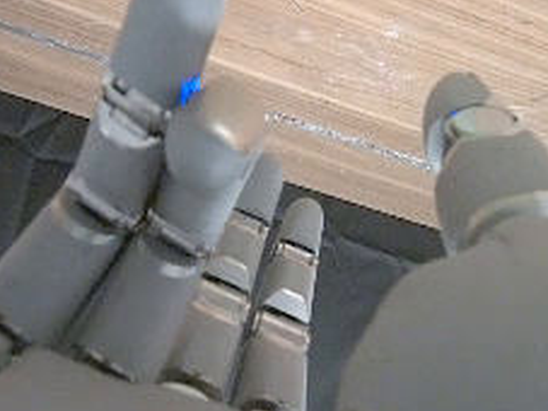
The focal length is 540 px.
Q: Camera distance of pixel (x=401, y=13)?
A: It's 28.8 centimeters away.
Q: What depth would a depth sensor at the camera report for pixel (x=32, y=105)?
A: 68.0 centimeters.
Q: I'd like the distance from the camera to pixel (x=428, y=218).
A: About 73.7 centimeters from the camera.
